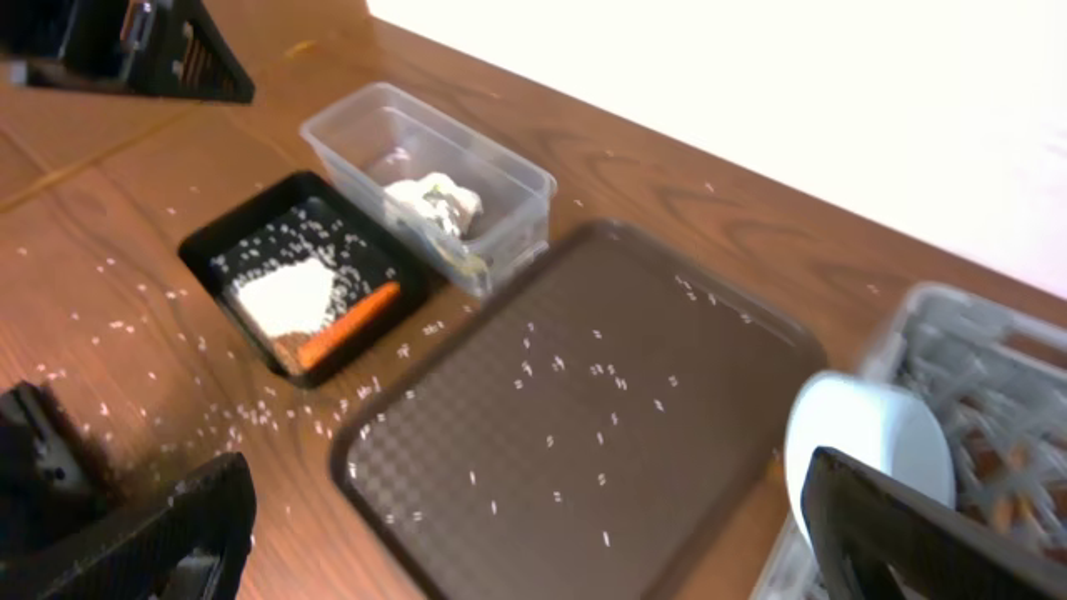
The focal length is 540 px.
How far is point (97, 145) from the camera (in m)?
0.822
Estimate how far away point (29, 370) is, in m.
0.585
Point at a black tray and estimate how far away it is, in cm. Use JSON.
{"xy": [612, 307], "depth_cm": 57.0}
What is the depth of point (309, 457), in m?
0.498
